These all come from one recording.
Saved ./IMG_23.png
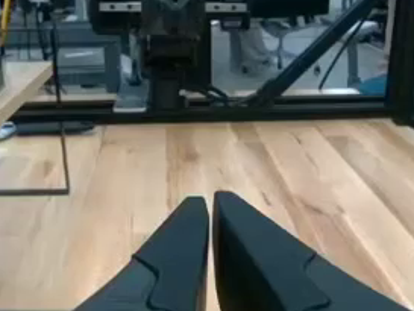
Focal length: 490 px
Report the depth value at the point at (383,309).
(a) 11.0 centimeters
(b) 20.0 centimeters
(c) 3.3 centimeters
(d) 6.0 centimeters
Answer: d
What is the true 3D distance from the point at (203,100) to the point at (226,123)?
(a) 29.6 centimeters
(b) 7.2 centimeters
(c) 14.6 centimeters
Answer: b
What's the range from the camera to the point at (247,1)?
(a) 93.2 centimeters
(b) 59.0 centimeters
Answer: b
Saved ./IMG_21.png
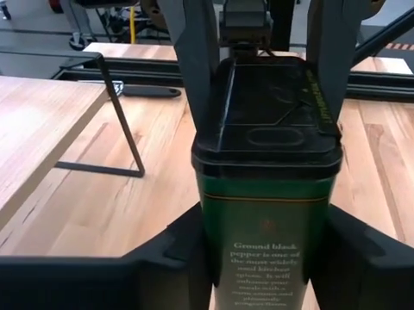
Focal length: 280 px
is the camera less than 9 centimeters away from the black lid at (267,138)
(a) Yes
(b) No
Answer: a
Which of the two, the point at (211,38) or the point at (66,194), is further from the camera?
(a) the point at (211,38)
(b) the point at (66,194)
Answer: b
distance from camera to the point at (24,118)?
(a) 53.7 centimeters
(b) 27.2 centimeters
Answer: b
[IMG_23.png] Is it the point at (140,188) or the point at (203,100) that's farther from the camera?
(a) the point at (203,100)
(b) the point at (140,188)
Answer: a
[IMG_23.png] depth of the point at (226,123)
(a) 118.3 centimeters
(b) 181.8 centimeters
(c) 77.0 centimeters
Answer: c
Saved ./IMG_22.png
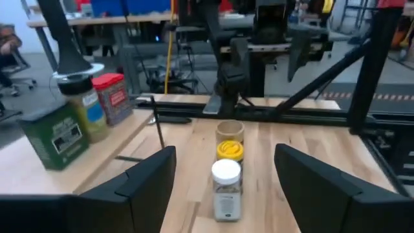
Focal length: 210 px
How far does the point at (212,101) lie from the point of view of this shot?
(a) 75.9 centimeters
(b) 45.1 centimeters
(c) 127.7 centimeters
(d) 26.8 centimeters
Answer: a
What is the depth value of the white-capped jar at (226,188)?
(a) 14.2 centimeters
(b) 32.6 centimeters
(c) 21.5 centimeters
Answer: b
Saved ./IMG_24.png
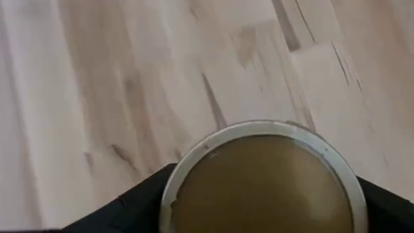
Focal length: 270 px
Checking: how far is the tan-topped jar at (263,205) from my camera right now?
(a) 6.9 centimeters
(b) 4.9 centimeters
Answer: a
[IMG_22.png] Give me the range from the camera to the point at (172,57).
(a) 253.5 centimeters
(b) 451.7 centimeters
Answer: a
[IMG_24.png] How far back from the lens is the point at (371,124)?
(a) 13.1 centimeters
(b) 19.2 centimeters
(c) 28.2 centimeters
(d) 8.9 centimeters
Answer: b
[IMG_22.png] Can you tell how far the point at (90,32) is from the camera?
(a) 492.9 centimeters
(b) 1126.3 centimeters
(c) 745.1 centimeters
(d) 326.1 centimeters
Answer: d
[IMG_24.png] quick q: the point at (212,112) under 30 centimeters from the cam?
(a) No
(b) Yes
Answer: b
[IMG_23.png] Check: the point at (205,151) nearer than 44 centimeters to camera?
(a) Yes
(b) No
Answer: b
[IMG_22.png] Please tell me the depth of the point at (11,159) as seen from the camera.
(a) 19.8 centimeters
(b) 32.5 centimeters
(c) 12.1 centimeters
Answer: b
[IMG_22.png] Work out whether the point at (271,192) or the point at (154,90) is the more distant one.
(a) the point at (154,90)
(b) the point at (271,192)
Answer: a
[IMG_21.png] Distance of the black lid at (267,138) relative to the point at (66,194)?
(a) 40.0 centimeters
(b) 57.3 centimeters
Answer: a
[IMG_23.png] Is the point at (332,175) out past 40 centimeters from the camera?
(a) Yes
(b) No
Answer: a
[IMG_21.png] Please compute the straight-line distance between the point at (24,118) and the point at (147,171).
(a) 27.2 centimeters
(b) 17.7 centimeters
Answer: b
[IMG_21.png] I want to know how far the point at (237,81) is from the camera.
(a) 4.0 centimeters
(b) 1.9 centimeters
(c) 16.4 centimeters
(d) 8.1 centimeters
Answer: d
